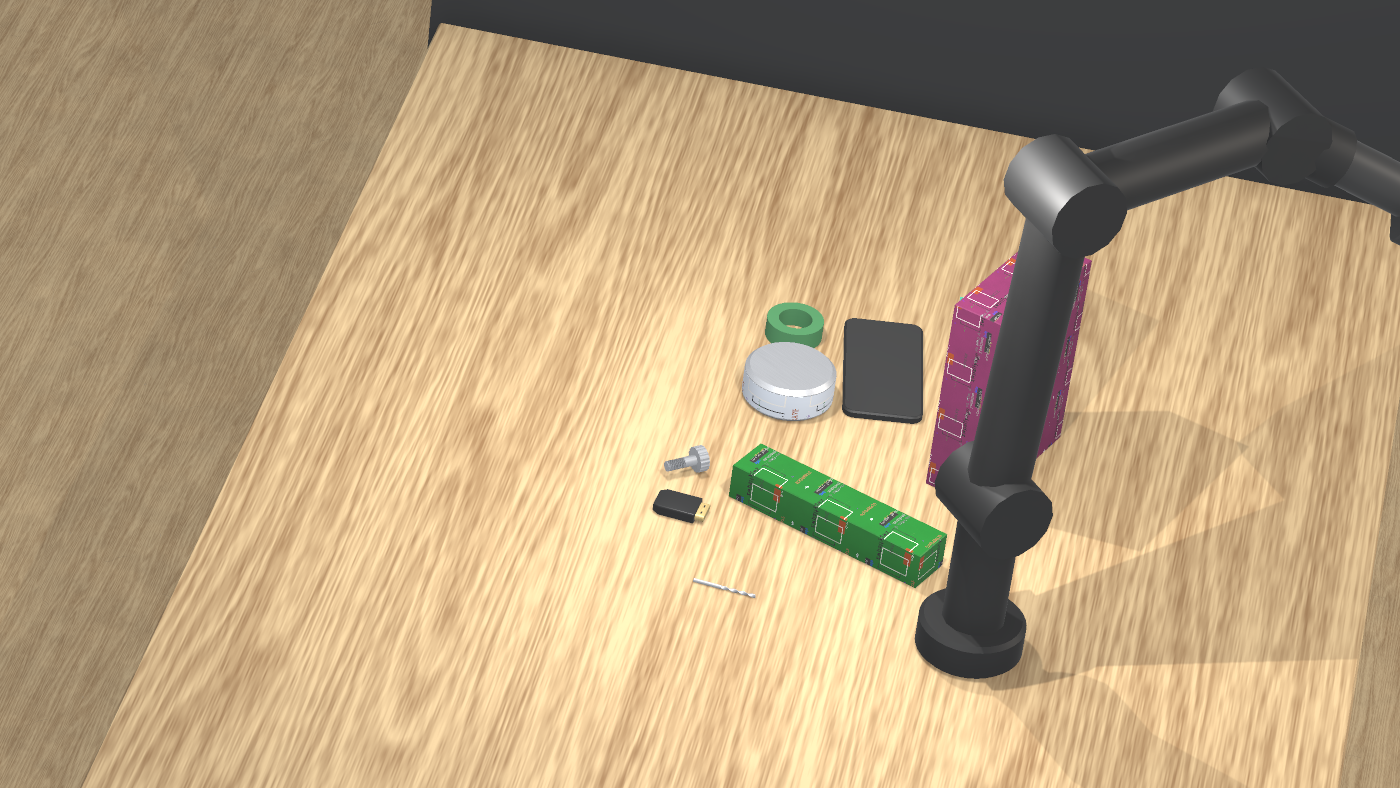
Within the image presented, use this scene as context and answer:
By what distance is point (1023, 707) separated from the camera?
454.0cm

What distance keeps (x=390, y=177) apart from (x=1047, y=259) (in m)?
0.973

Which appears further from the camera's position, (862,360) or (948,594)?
(862,360)

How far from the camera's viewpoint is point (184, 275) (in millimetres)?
6250

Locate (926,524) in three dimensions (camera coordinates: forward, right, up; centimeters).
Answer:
(468.0, 20.1, -11.6)

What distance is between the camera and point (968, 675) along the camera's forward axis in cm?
455.7

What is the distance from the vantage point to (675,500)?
4.713 meters

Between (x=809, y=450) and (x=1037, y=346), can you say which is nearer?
(x=1037, y=346)

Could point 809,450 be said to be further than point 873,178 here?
No

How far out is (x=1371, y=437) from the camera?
492.8cm

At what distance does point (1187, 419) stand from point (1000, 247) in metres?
0.310

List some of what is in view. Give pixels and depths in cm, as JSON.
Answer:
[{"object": "can", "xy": [789, 381], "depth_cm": 484.0}]

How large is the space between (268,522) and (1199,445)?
88.2 cm

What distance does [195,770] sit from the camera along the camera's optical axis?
4.353 m

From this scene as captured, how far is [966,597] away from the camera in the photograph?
453.7 cm

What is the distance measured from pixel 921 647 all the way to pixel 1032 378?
0.987 ft

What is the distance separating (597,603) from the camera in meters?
4.595

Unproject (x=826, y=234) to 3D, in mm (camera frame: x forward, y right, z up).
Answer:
(5110, 123, 155)
